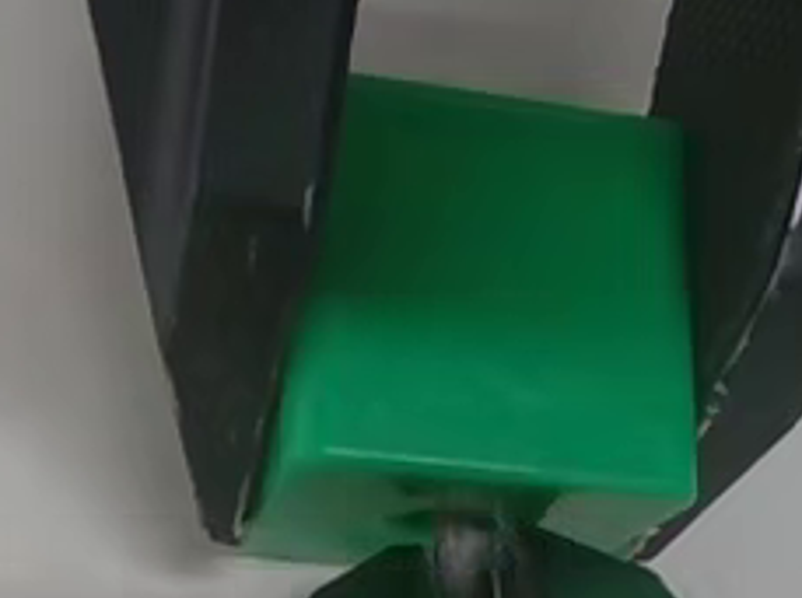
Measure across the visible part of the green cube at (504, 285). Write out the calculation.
Physical span ≈ 2.6 cm
Opposite edges: (472, 503), (532, 102)
Span in the image = √((532 - 472)² + (503 - 102)²) = 405 px
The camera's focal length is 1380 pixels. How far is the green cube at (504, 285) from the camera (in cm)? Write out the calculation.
Distance from the camera = focal length · physical span / span in the image = 1380 · 2.6 / 405 = 8.9 cm
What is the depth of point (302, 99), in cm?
7.2
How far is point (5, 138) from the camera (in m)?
0.115
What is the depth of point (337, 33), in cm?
7.2
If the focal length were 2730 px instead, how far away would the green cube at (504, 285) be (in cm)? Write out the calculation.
Distance from the camera = focal length · physical span / span in the image = 2730 · 2.6 / 405 = 17.5 cm
